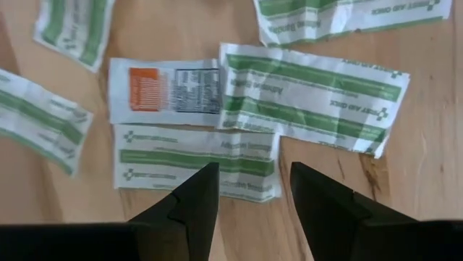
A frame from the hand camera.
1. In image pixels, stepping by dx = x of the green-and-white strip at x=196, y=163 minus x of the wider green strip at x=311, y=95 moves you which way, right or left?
left
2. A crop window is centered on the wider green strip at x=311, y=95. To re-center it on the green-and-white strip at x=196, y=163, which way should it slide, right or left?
left
